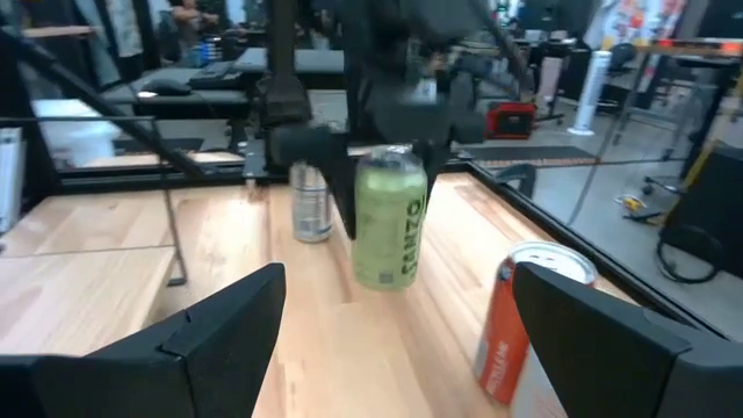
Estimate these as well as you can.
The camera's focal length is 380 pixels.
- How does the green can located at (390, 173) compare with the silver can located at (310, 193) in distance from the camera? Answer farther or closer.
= closer
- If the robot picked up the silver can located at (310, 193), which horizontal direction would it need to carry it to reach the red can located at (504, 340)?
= right
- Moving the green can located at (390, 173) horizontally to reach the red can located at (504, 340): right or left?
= right
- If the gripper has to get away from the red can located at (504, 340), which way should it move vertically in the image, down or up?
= up
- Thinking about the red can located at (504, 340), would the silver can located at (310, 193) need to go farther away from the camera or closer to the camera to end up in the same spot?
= closer
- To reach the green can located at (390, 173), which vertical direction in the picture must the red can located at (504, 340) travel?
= up
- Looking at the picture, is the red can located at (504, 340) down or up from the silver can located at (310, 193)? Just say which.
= down
